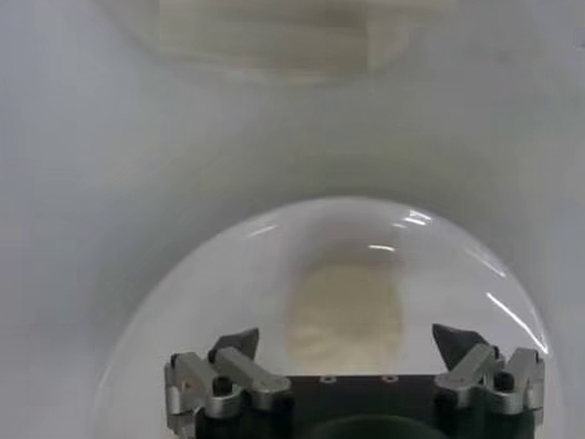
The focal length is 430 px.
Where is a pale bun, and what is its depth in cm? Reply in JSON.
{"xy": [345, 313], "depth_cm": 29.1}
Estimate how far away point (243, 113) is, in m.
0.29
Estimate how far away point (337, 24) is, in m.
0.30
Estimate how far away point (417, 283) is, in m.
0.30
